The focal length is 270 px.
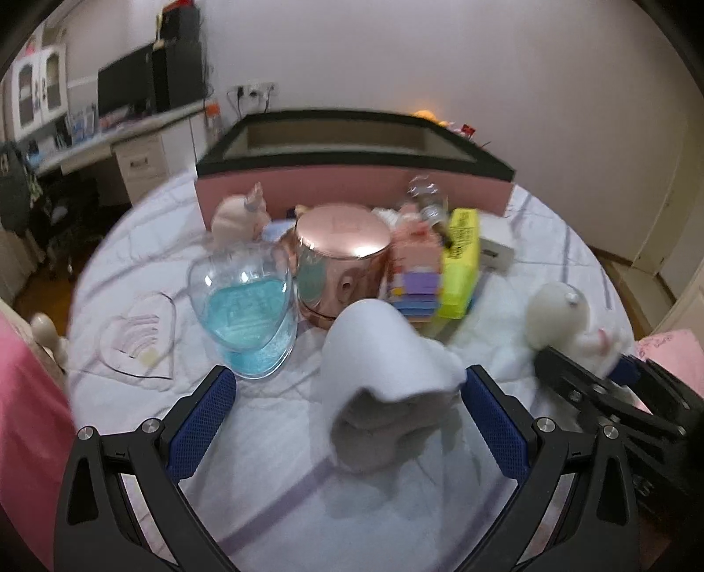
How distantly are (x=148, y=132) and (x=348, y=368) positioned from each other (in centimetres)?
124.3

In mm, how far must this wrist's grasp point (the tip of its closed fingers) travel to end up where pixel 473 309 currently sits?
87

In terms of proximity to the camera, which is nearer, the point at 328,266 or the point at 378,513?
the point at 378,513

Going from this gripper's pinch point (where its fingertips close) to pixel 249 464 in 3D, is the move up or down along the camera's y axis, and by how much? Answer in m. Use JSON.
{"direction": "down", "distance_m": 0.035}

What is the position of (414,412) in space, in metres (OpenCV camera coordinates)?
(0.028, 0.049, 0.098)

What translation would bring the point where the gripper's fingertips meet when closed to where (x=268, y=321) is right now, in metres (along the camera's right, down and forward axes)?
(-0.039, -0.018, 0.002)

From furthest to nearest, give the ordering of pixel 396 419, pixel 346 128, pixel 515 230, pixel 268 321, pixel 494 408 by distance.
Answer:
pixel 346 128 → pixel 515 230 → pixel 268 321 → pixel 396 419 → pixel 494 408

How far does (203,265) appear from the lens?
158mm

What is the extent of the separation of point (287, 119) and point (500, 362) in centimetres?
40.4

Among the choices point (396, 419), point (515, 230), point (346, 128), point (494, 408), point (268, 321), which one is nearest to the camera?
point (494, 408)

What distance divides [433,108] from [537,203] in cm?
120.5

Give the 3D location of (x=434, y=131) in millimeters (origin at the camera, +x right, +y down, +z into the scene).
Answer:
(131, -233, 336)

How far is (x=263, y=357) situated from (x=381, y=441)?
66 millimetres

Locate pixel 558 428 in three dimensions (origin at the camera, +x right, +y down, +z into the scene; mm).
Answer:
(67, 44, 57)

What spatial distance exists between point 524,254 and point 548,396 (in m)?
0.140

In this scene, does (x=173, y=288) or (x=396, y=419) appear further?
(x=173, y=288)

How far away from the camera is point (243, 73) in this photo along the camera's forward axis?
1017mm

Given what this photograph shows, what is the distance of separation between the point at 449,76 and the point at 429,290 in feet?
4.910

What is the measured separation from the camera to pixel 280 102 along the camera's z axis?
1.159 m

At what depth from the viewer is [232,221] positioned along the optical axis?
0.168 m

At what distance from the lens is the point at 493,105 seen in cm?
107.7

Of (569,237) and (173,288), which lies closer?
(173,288)

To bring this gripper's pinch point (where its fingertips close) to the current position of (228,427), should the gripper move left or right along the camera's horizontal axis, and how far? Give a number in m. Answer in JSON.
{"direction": "left", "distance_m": 0.050}

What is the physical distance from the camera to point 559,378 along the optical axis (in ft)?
0.319

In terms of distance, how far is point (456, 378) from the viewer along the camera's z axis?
0.097m

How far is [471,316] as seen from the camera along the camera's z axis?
152mm

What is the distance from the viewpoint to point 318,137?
14.50 inches
